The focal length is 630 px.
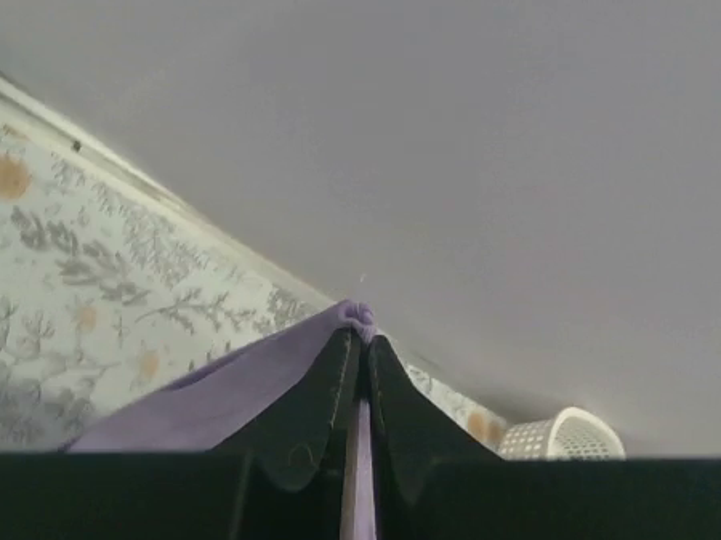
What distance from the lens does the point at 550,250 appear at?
0.462 meters

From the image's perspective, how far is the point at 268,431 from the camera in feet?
0.282

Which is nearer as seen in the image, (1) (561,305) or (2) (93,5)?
(2) (93,5)

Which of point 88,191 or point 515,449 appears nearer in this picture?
point 88,191

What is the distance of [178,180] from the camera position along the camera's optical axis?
48.6 cm

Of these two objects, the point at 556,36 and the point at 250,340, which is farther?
the point at 250,340

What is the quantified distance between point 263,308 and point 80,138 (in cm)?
20.0

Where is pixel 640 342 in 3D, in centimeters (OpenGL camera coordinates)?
(25.5, -6.6, -56.8)

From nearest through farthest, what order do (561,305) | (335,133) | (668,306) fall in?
(335,133) < (668,306) < (561,305)

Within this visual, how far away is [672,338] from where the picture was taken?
1.805 feet

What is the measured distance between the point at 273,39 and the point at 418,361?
0.448 metres

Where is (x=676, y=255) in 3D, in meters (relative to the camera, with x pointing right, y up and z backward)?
(0.219, 0.010, -0.431)

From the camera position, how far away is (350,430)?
0.284 ft

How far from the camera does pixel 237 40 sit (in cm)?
33.8

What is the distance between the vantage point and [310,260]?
56.1cm

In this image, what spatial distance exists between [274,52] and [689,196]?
0.255 metres

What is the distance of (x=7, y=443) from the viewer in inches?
15.33

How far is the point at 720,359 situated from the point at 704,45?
1.260 ft

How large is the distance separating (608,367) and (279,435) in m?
0.624

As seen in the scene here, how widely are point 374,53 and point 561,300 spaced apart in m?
0.295

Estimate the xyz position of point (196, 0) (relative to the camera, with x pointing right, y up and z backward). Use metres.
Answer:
(-0.084, 0.137, -0.319)

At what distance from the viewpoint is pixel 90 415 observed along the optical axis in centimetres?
42.8

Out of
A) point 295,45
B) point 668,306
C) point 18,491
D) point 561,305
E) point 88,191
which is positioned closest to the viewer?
point 18,491
